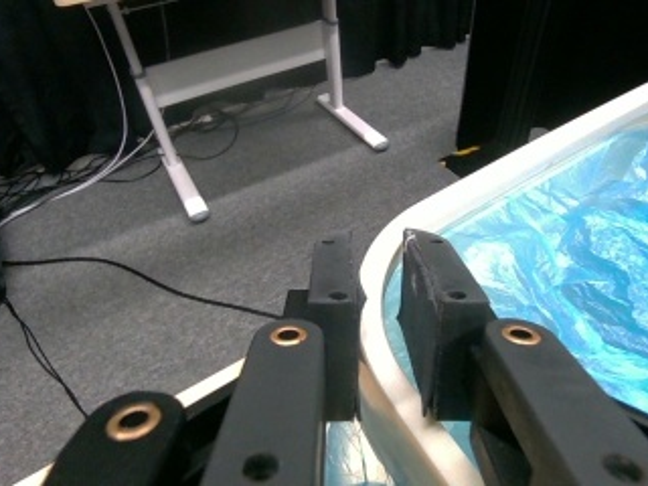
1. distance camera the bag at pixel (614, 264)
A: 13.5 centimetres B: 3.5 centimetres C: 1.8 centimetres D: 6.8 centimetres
A: 13.5 centimetres
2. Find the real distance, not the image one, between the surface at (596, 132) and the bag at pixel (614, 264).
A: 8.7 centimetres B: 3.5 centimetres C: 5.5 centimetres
C: 5.5 centimetres
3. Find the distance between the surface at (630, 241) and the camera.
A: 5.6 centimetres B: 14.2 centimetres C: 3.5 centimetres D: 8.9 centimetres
B: 14.2 centimetres
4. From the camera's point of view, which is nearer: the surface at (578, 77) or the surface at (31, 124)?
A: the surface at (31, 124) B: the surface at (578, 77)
B: the surface at (578, 77)
